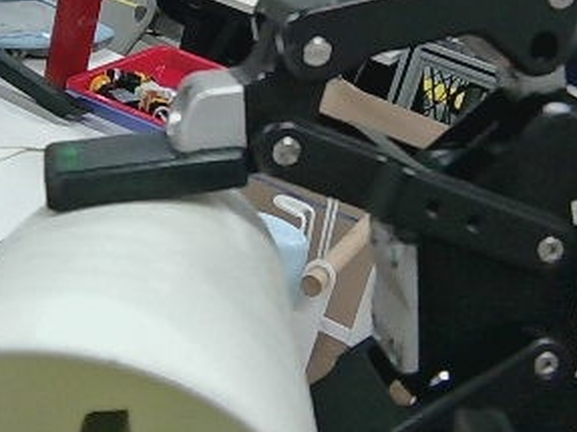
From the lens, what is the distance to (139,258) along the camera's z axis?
0.498 feet

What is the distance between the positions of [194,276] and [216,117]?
36mm

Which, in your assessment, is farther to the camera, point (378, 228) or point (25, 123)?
point (25, 123)

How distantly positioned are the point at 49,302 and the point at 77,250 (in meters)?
0.02

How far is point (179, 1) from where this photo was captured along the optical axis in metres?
2.51

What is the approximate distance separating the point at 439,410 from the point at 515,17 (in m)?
0.08

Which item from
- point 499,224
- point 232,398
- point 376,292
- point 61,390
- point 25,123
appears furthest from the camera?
point 25,123

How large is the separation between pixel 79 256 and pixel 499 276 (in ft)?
0.29

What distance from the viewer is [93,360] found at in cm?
12.2

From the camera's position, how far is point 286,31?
0.17 meters

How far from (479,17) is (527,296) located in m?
0.06

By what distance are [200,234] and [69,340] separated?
0.165 ft

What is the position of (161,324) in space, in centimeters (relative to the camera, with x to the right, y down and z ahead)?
(-1.8, 1.5, 13.3)

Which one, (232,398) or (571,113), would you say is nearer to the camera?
(232,398)

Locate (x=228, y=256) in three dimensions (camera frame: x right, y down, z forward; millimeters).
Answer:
(-11, 7, 169)

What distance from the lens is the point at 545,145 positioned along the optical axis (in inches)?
7.47

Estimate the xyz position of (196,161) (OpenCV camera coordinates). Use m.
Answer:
(-0.017, -0.010, 0.174)

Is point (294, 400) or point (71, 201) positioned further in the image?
point (71, 201)

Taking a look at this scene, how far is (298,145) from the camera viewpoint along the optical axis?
0.574 ft

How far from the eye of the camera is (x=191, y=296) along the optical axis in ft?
0.48

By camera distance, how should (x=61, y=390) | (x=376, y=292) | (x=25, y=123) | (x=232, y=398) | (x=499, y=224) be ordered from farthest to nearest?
(x=25, y=123) → (x=376, y=292) → (x=499, y=224) → (x=61, y=390) → (x=232, y=398)

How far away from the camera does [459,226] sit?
0.609ft

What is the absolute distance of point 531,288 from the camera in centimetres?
19.9
